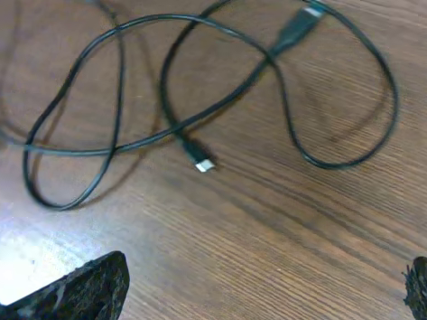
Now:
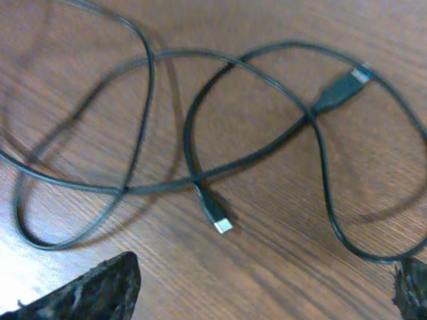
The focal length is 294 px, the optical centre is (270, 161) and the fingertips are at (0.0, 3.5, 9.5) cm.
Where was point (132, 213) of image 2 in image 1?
[126, 169]
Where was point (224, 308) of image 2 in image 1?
[215, 233]
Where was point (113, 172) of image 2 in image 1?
[103, 137]
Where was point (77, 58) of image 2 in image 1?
[53, 43]
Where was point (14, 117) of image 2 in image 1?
[9, 104]
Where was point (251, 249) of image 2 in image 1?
[232, 181]
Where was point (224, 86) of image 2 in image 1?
[190, 44]
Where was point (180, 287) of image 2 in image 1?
[176, 223]
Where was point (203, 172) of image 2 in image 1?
[180, 122]
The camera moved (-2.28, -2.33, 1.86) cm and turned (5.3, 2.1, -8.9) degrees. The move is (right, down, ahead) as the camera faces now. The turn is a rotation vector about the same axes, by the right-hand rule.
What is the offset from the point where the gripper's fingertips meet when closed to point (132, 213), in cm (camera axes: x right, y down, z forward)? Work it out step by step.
Match in image 1: (126, 169)
Lens distortion: small
Corrected for the turn = (126, 169) rotated by (-5.3, -2.1, 8.9) degrees = (110, 173)
Shift in y = 173 - 213 = -40 px
Pixels from centre = 173 - 161 = 12 px
Depth = (focal length * move down - pixels from centre * move ahead) / shift = (294 * (-2.33) - 12 * 1.86) / (-40) = (-685.02 - 22.32) / (-40) = -707.34 / (-40) = 17.7 cm
Right of the camera = (x - centre x) * depth / focal length = (132 - 270) * 17.7 / 294 = -8.3 cm
Down from the camera = (y - centre y) * depth / focal length = (213 - 161) * 17.7 / 294 = 3.1 cm
From the fingertips = (right, down, depth) - fingertips = (-8.3, 3.1, 17.7) - (0.0, 3.5, 9.5) = (-8.3, -0.4, 8.2) cm
Between the fingers? no
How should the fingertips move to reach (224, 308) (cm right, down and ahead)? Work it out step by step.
Match in image 1: (215, 233)
Lens distortion: small
Corrected for the turn = (215, 233) rotated by (-5.3, -2.1, 8.9) degrees = (189, 253)
Shift in y = 253 - 308 = -55 px
Pixels from centre = 253 - 161 = 92 px
Depth = (focal length * move down - pixels from centre * move ahead) / shift = (294 * (-2.33) - 92 * 1.86) / (-55) = (-685.02 - 171.12) / (-55) = -856.14 / (-55) = 15.6 cm
Right of the camera = (x - centre x) * depth / focal length = (224 - 270) * 15.6 / 294 = -2.4 cm
Down from the camera = (y - centre y) * depth / focal length = (308 - 161) * 15.6 / 294 = 7.8 cm
From the fingertips = (right, down, depth) - fingertips = (-2.4, 7.8, 15.6) - (0.0, 3.5, 9.5) = (-2.4, 4.3, 6.1) cm
Between the fingers? no
